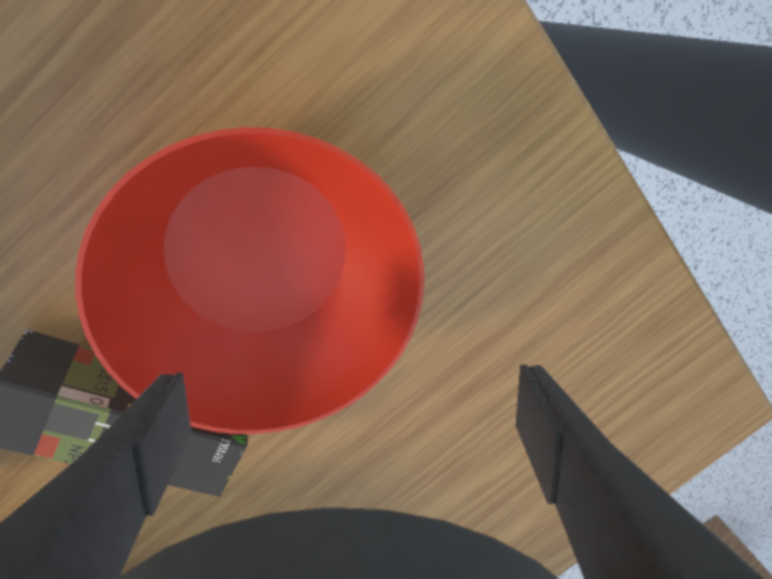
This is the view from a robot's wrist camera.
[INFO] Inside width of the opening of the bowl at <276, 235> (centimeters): 8
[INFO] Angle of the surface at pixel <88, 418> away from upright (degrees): 90
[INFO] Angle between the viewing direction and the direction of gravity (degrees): 29
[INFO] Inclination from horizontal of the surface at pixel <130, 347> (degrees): 67
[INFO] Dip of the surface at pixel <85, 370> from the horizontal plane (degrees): 90
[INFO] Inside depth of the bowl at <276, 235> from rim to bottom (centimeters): 3
